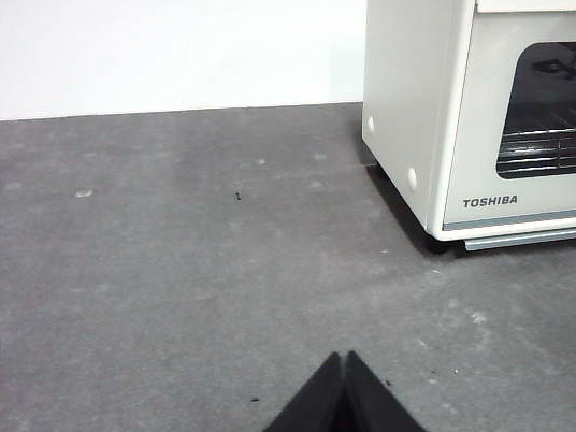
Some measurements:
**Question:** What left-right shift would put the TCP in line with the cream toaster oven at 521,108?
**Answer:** Probably 11.1 cm to the right.

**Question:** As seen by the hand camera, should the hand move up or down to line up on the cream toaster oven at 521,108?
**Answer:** Go up to aim at the cream toaster oven at 521,108.

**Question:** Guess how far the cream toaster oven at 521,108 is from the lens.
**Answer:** It's roughly 31.0 cm from the lens.

